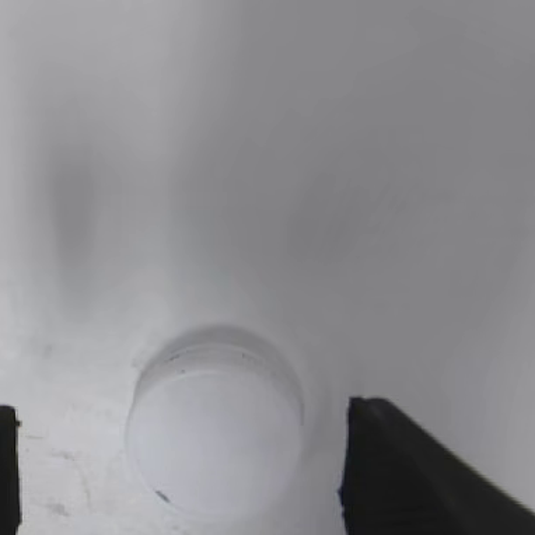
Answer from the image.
Planning a pinch grasp: is the cap narrower than the 2 cm finger gap?
Options: No | Yes
Answer:
No
